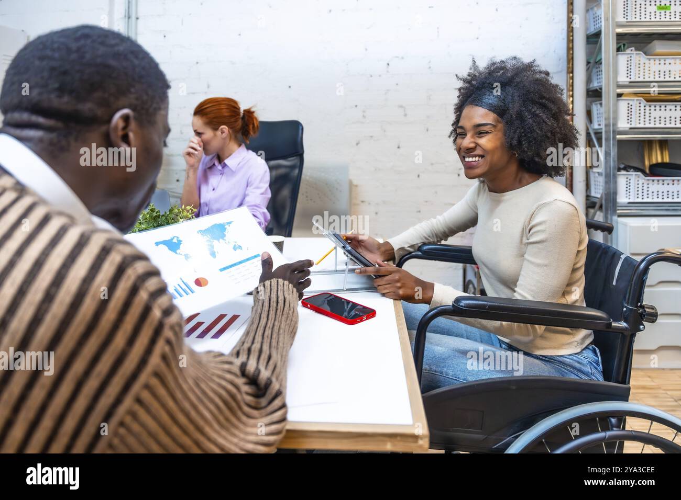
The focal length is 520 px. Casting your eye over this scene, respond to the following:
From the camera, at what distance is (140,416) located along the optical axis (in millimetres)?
499

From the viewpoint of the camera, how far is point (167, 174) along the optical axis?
3.36 meters

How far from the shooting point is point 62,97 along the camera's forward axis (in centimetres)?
57

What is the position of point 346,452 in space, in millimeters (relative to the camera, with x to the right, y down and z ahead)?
(12, 419, 1069)

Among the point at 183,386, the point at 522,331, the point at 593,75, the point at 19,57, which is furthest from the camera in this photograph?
the point at 593,75

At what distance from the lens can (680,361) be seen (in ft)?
8.34

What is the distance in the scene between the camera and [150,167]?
665 mm

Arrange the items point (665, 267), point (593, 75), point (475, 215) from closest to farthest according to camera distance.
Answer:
1. point (475, 215)
2. point (665, 267)
3. point (593, 75)

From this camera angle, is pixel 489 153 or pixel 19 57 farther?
pixel 489 153

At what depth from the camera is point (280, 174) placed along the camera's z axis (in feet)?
8.70

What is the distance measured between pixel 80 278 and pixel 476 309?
0.81 metres

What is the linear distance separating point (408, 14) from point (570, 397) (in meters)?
2.68

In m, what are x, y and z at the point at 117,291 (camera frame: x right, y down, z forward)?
(-0.20, 0.04, 0.47)

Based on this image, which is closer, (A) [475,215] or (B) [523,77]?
(B) [523,77]

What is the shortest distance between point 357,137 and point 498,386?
2.42 meters

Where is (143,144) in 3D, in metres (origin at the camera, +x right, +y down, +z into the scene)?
(-0.24, -0.13, 0.64)

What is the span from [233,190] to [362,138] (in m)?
1.14

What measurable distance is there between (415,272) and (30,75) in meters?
2.89

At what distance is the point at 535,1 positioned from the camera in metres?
3.03

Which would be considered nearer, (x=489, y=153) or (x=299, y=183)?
(x=489, y=153)

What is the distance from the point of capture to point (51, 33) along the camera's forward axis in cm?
62

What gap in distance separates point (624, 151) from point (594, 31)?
0.70m

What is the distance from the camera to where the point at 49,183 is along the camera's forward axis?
0.55m
